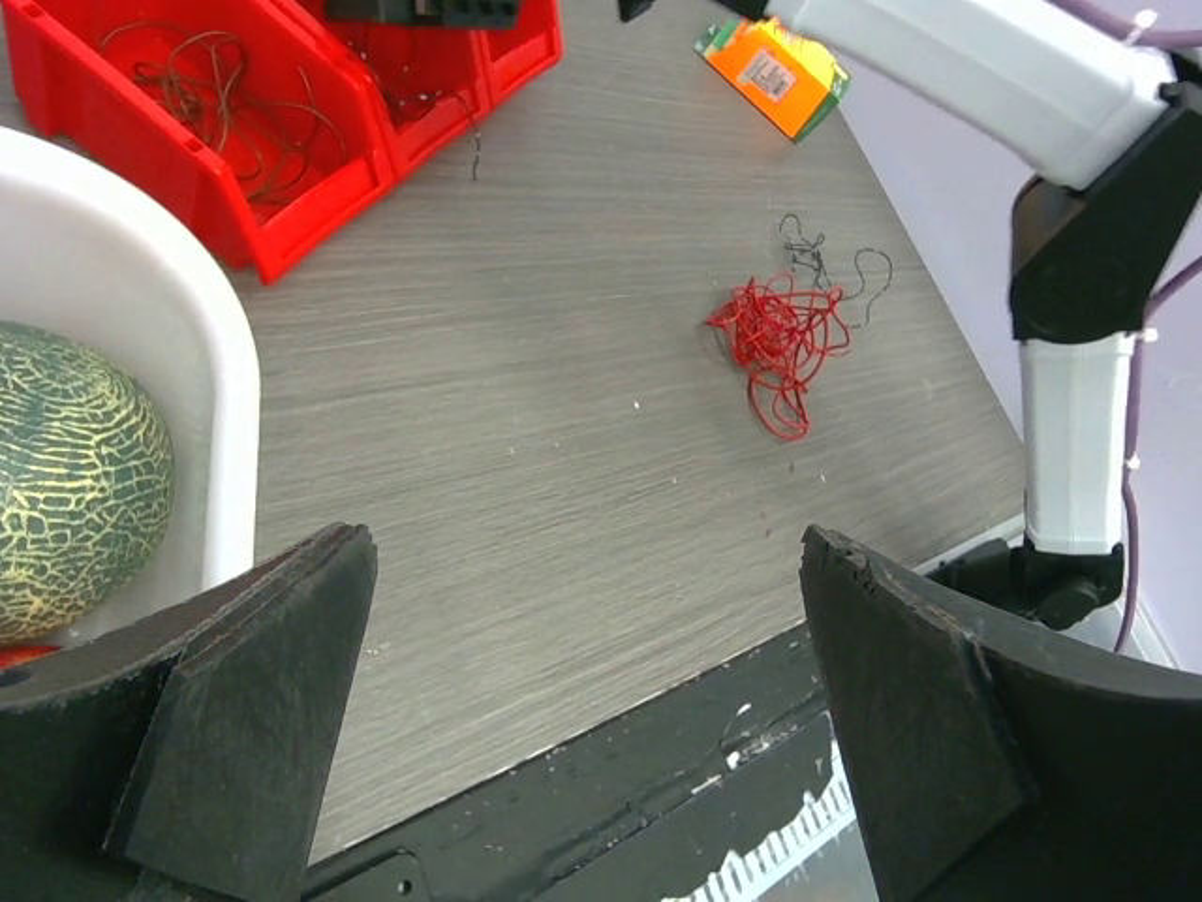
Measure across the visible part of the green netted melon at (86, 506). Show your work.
Actual size ≈ 9.7 cm
Opposite edges: (86, 350), (86, 613)
Size in the image = 613 - 350 = 263 px
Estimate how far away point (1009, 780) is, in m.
0.076
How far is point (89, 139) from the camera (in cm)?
39.1
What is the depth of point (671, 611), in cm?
48.4
